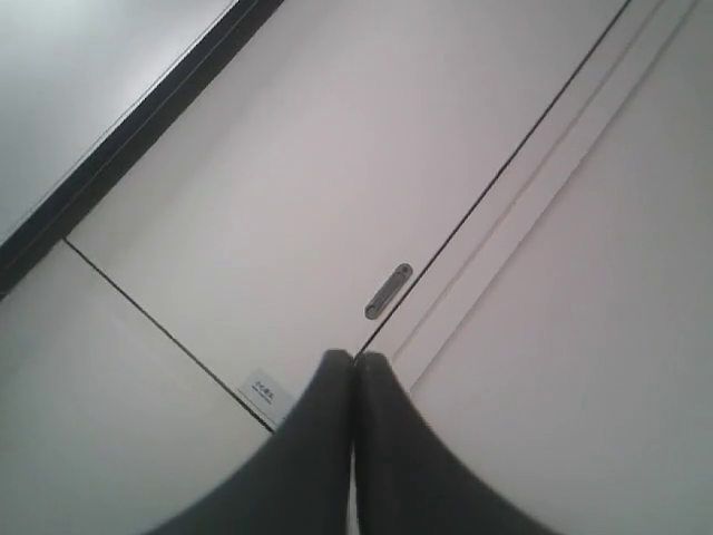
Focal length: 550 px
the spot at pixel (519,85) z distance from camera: 114.6 cm
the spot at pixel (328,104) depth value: 119.5 cm
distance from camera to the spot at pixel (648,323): 103.4 cm
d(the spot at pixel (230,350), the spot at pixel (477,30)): 84.6 cm
